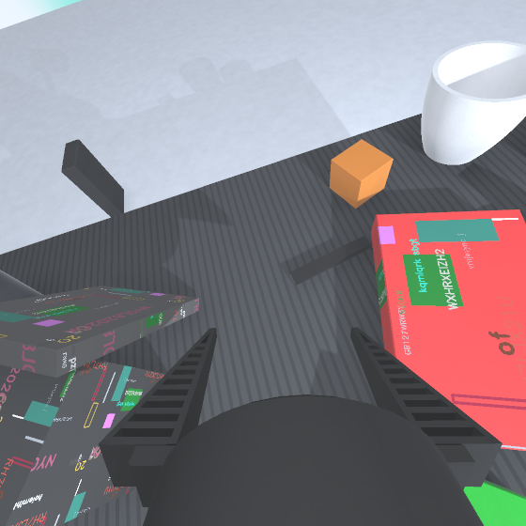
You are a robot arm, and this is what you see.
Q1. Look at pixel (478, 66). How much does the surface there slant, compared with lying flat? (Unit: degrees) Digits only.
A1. 86

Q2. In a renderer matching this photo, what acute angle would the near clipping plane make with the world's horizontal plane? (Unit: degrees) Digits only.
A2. 29

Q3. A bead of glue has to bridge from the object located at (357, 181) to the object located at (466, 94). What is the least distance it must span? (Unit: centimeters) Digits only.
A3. 5

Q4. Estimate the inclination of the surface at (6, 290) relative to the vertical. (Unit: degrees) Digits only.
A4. 7

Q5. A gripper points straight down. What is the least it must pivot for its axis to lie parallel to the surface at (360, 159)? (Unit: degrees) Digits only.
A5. 90

